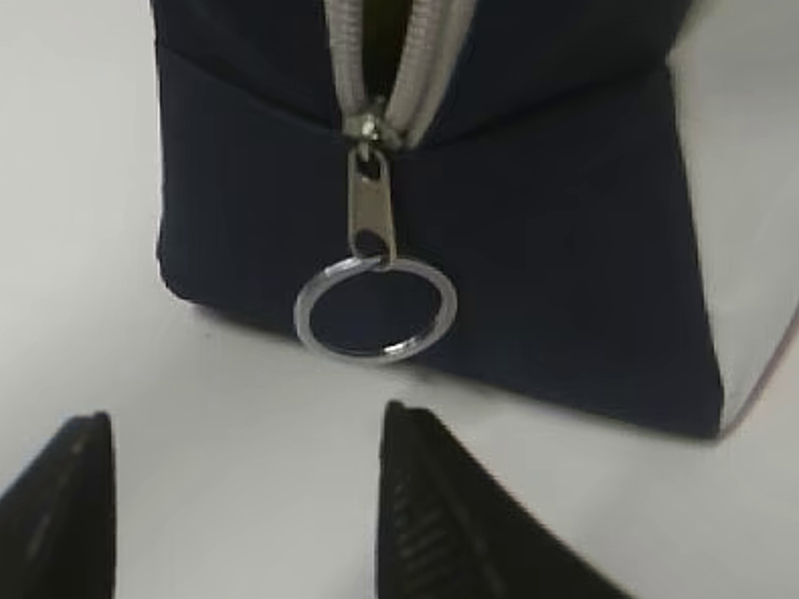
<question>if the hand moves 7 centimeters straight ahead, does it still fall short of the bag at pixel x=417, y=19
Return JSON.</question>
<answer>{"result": false}</answer>
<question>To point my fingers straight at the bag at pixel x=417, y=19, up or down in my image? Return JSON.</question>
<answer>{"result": "up"}</answer>
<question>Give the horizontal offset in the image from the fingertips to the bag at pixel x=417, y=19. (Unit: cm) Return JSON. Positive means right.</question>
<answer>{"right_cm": 2.5}</answer>
